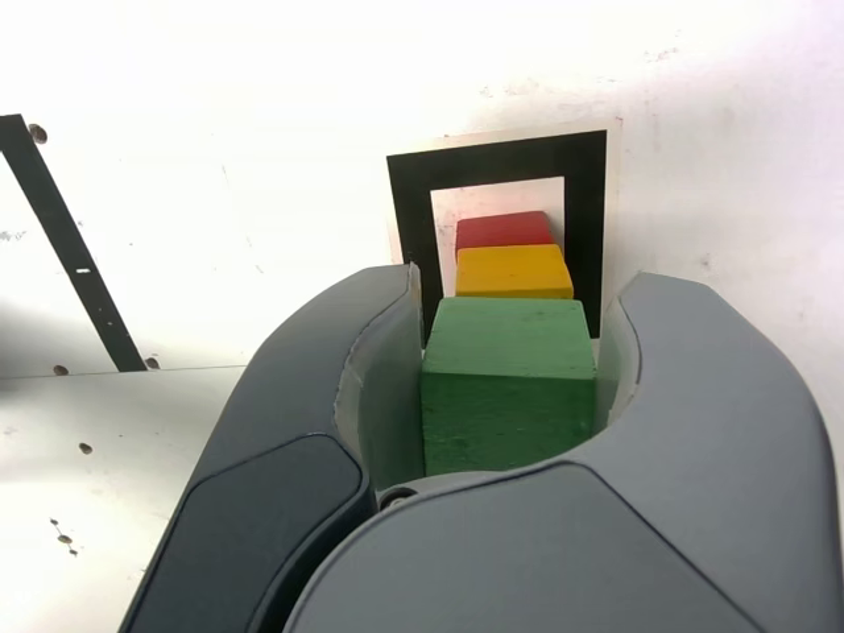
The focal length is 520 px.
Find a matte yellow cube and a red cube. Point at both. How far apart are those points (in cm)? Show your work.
Matte yellow cube: pixel (496, 271), depth ≈ 19.0 cm
Red cube: pixel (514, 230), depth ≈ 22.9 cm
Offset across the image ≈ 2.6 cm
Depth offset = 22.9 − 19.0 = 3.9 cm
Straight-line distance = √(offset across the image² + depth offset²) = √(2.6² + 3.9²) = 4.7 cm
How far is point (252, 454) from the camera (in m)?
0.074
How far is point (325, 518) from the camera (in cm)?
6.4
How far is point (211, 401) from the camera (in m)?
0.322
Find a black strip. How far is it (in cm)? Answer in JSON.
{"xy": [21, 154], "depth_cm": 25.3}
